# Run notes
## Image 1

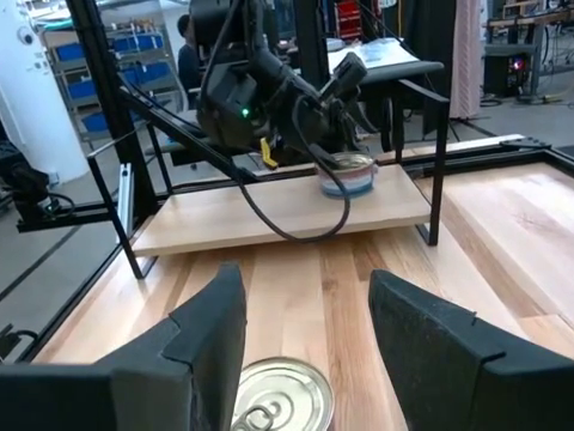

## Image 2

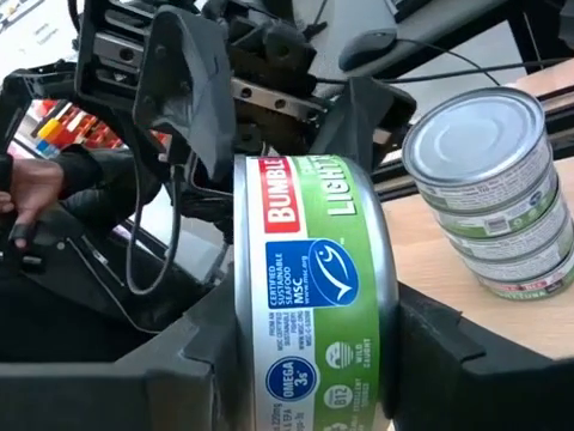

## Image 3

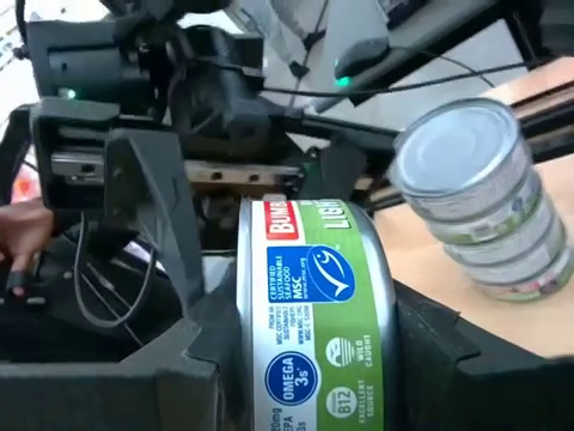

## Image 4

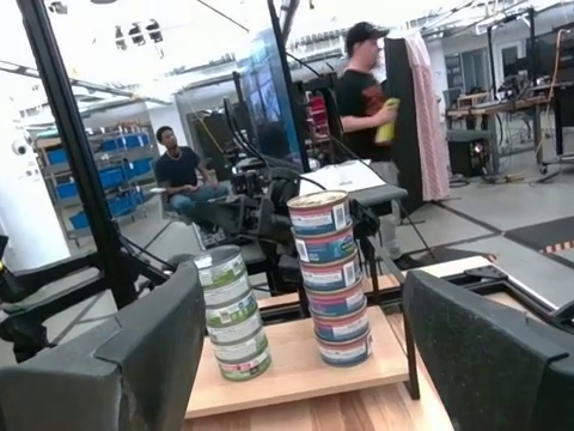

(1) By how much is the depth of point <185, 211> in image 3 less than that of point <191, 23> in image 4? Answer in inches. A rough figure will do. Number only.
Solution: 184
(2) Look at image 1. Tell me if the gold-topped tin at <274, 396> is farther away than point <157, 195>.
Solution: Nope.
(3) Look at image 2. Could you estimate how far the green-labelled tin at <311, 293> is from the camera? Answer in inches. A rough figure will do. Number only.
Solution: 3
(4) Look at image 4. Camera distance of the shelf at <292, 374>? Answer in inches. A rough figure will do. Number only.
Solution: 23
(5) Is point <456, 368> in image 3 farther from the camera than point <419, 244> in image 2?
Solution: Nope.
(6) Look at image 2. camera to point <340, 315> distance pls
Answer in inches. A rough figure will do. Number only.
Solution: 3
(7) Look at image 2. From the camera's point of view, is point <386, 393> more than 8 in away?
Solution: Nope.
